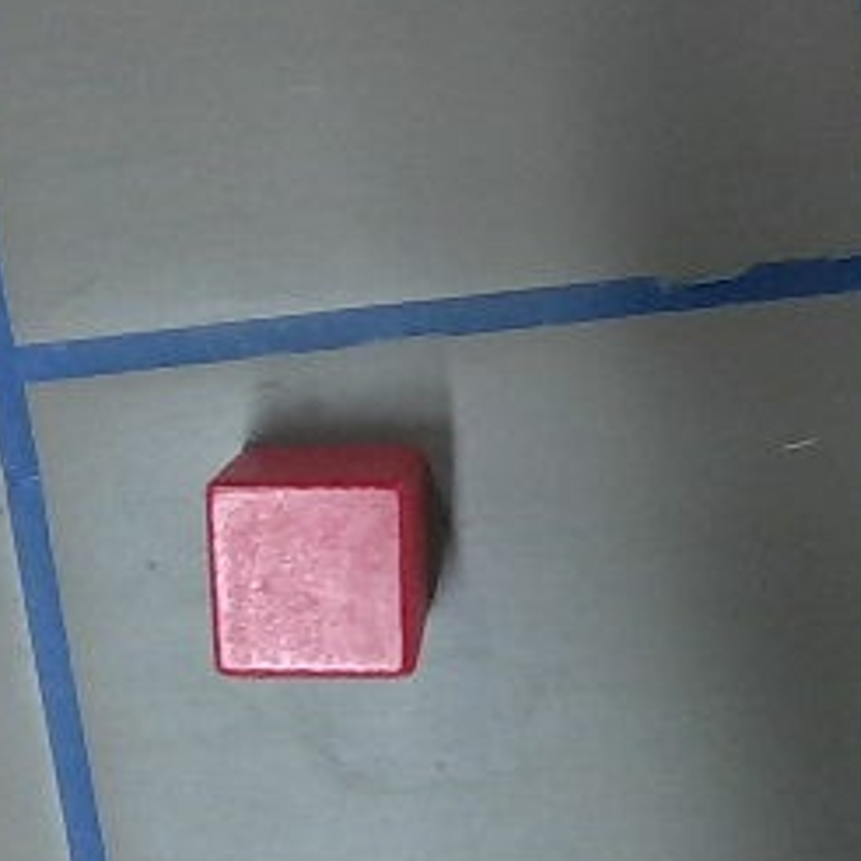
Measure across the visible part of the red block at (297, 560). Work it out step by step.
Actual size ≈ 5.4 cm
Endpoints: (211, 560), (432, 560)
Size in pixels = 432 − 211 = 221 px
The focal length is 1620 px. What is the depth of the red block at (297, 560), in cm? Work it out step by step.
Depth = focal length × actual size ÷ size in pixels = 1620 × 5.4 ÷ 221 = 39.6 cm
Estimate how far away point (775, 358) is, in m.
0.422
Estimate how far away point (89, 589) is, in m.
0.443
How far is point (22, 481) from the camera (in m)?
0.438
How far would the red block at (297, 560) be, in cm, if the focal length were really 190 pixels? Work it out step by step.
Depth = focal length × actual size ÷ size in pixels = 190 × 5.4 ÷ 221 = 4.6 cm
